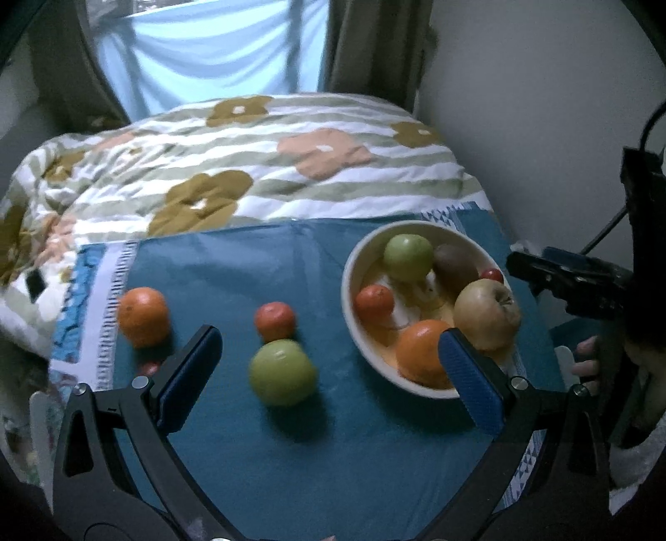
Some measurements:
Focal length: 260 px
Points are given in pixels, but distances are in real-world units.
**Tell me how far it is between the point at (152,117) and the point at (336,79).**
93.9 centimetres

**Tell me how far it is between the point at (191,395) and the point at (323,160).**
72.8 centimetres

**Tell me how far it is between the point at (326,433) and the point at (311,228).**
23.0 centimetres

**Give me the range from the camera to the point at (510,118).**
65.5 centimetres

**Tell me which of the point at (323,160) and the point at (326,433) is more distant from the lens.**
the point at (323,160)

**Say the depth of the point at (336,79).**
112.0 centimetres

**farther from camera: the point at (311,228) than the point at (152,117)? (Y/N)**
N

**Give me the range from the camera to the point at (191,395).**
7.3 centimetres

